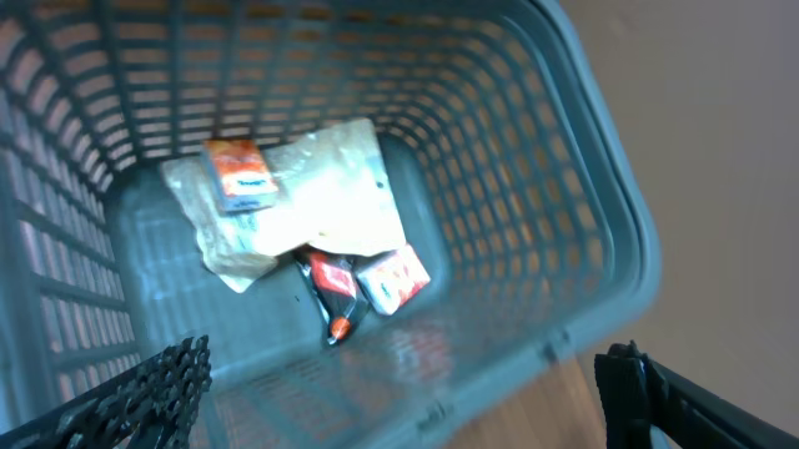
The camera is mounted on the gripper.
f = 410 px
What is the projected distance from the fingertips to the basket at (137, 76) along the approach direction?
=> That'd be 23.1 cm.
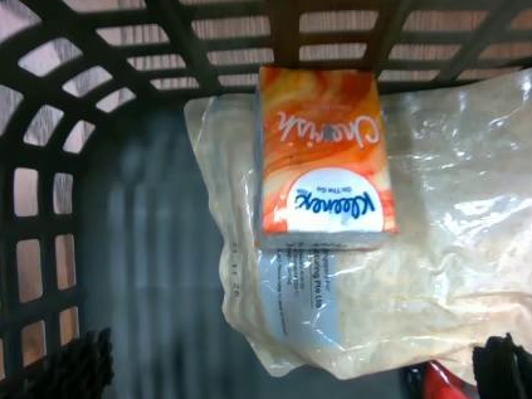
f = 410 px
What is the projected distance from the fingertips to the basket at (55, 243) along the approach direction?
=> That'd be 9.1 cm.
